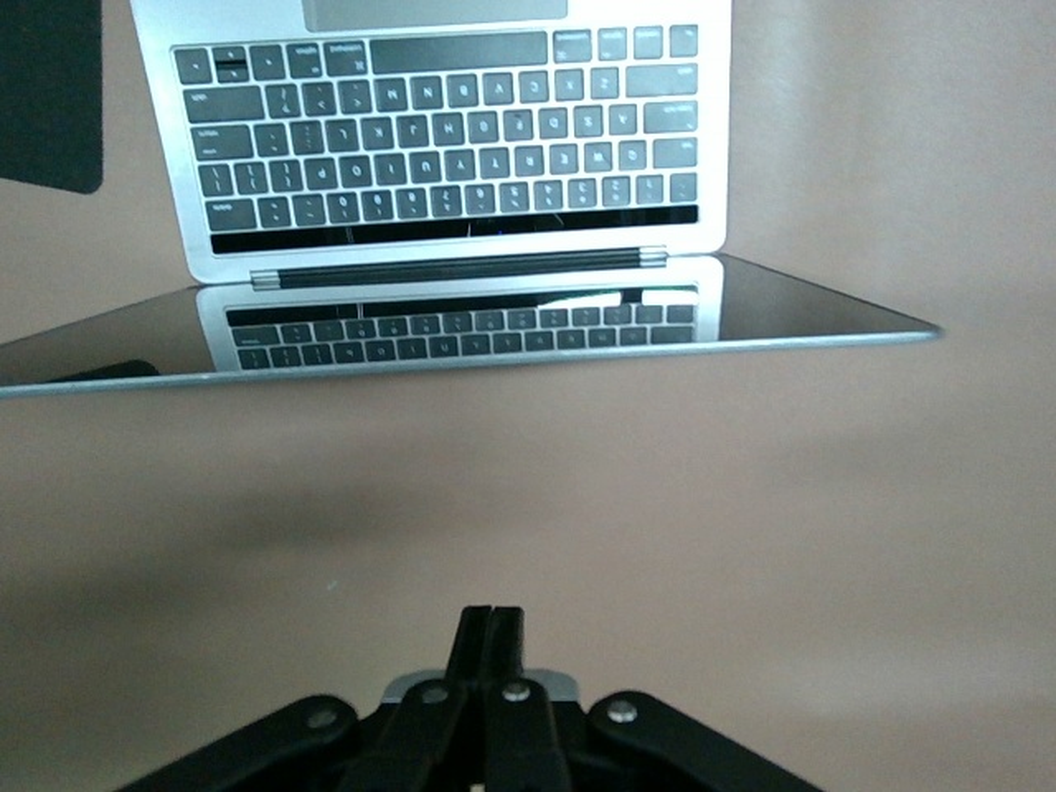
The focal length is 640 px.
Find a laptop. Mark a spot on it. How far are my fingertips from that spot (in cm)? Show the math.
Where the fingertips would meet: at (493, 644), depth ≈ 16.4 cm
Laptop: at (419, 182), depth ≈ 34.7 cm
Forward = object depth − fingertip depth = 34.7 − 16.4 = 18.3 cm
Right of the fingertips ≈ -5.1 cm
Down from the fingertips ≈ -18.2 cm
Distance = √(forward² + right² + down²) = √(18.3² + (-5.1)² + (-18.2)²) = 26.3 cm
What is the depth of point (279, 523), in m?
0.406
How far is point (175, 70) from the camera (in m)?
0.326
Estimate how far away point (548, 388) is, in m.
0.389
